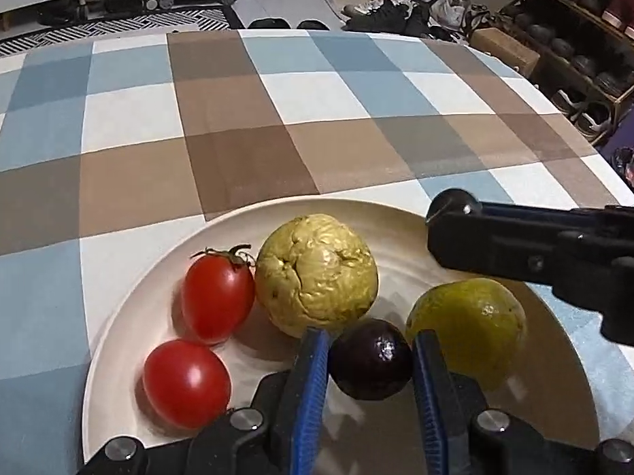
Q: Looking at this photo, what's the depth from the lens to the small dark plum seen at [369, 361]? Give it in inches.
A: Depth: 4.8 inches.
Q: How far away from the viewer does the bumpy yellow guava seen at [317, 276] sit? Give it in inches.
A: Estimated at 6.3 inches.
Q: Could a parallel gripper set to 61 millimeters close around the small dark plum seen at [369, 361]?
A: yep
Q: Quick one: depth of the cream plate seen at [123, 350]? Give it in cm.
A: 14.3 centimeters or so.
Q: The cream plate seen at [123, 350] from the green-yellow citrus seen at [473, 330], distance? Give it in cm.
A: Best guess: 14.3 centimeters.
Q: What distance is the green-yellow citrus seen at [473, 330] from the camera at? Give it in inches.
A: Depth: 6.4 inches.
